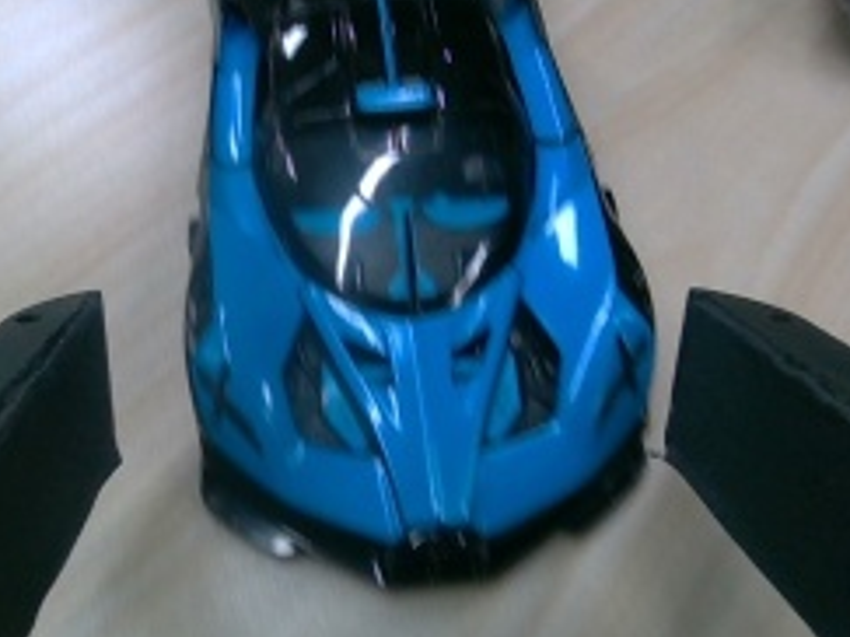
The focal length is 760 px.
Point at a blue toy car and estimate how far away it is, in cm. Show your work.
Location: (421, 320)
Edges: (194, 225), (617, 225)
Size in pixels = 617 - 194 = 423 px
Physical size ≈ 6.5 cm
Depth = focal length * physical size / size in pixels = 760 * 6.5 / 423 = 11.7 cm
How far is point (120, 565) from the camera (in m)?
0.115
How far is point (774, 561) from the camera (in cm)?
7.8
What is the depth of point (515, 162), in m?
0.119
